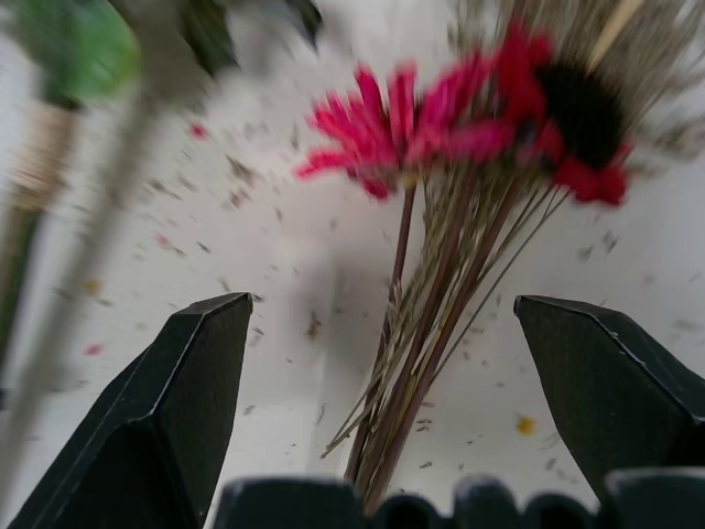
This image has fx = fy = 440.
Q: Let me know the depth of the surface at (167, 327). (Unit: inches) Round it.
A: 3 in
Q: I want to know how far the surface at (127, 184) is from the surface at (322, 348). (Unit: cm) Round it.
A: 8 cm
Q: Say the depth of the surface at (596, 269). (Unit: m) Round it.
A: 0.14 m
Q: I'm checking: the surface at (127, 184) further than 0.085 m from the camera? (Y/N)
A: Y
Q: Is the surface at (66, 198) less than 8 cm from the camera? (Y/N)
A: N
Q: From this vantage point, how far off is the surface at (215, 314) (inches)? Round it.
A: 3 in
